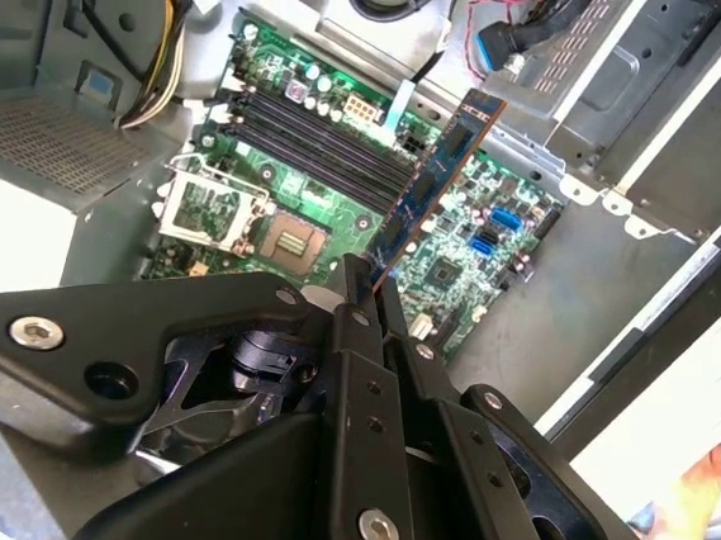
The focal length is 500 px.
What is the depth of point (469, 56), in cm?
31.7
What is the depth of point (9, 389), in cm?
6.4
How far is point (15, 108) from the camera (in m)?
0.26
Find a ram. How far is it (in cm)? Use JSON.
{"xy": [442, 171], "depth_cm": 14.2}
